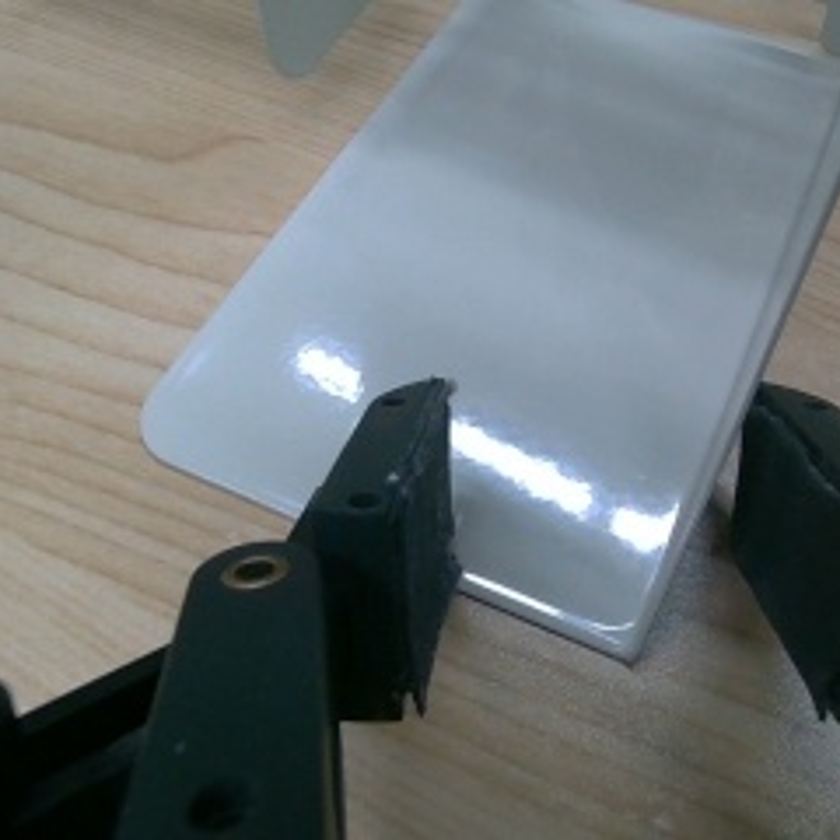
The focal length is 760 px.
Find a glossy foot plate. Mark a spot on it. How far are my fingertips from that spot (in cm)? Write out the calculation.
Where the fingertips would meet: at (594, 463), depth ≈ 11.2 cm
Glossy foot plate: at (544, 246), depth ≈ 13.6 cm
Ahead = object depth - fingertip depth = 13.6 - 11.2 = 2.4 cm
Right of the fingertips ≈ -0.7 cm
Down from the fingertips ≈ -3.7 cm
Distance = √(ahead² + right² + down²) = √(2.4² + (-0.7)² + (-3.7)²) = 4.5 cm
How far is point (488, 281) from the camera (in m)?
0.133
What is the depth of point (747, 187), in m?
0.143
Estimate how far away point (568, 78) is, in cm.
15.9
